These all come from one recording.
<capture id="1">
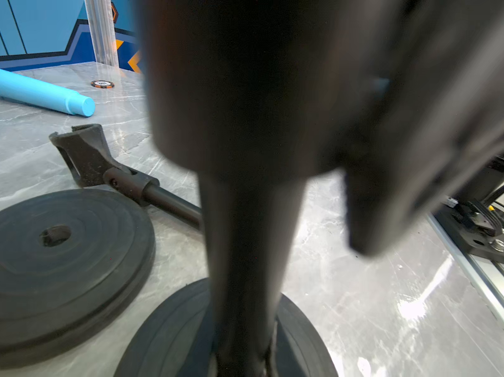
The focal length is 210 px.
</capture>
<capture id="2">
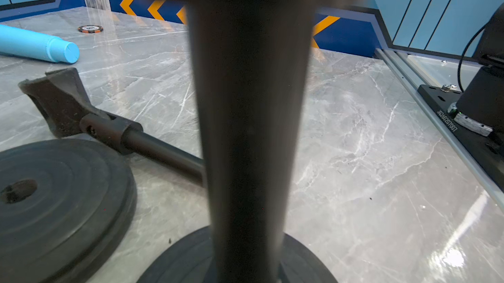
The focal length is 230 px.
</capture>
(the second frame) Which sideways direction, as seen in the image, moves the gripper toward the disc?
left
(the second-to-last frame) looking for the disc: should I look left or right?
left
